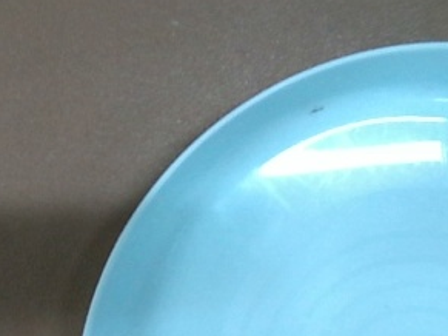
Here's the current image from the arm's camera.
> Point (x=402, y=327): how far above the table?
0 centimeters
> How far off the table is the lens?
16 centimeters
